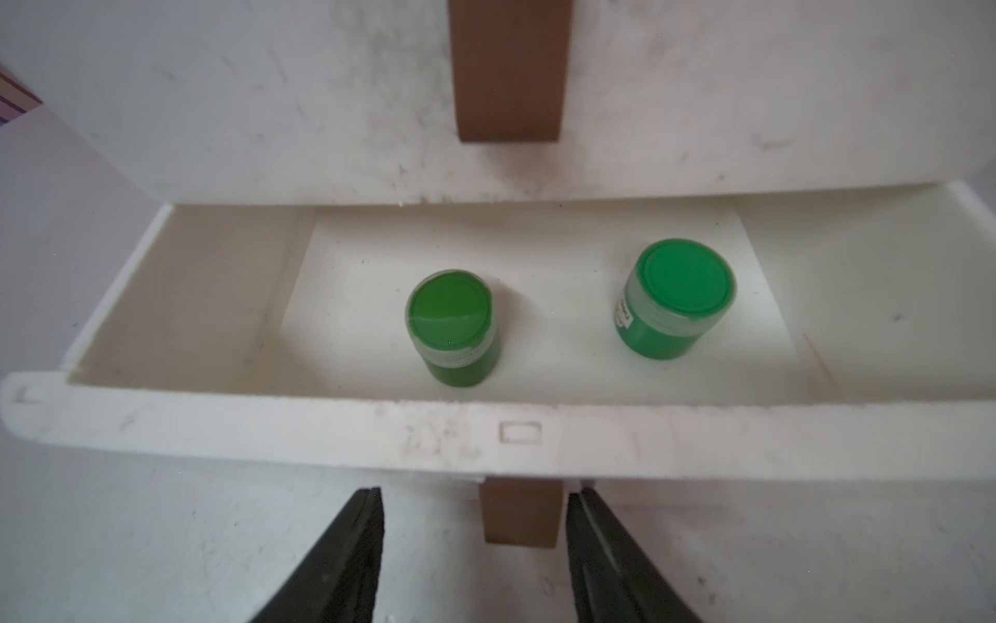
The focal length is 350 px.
1. The drawer at (270, 425) is the target. How far do I shift sideways and vertically to align?
[1] right 52 millimetres and down 28 millimetres
[2] left 52 millimetres and down 28 millimetres
[3] left 52 millimetres and up 28 millimetres
[4] right 52 millimetres and up 28 millimetres
3
